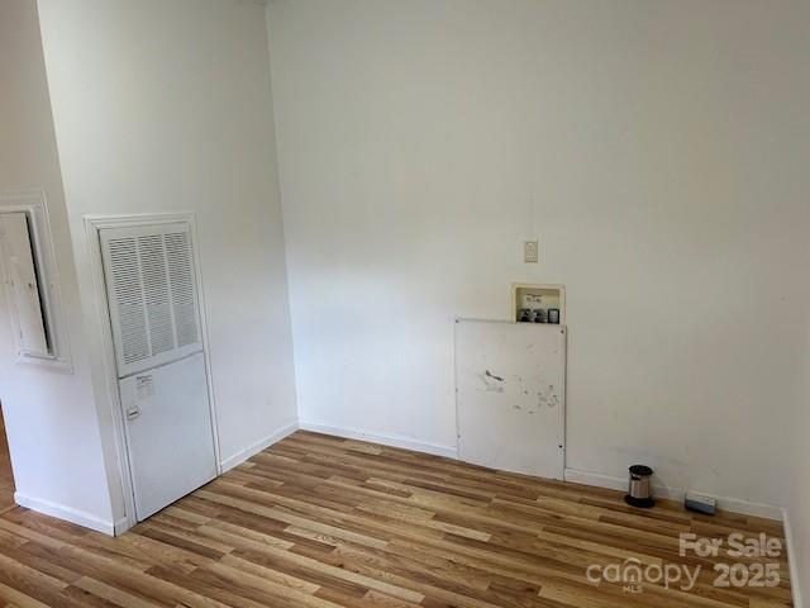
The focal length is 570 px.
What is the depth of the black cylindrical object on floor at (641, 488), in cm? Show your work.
Edge pixels: (640, 464), (640, 507)
Actual span ≈ 22.2 cm
Span in the image = 507 - 464 = 43 px
Depth = focal length * actual span / span in the image = 570 * 22.2 / 43 = 294.3 cm
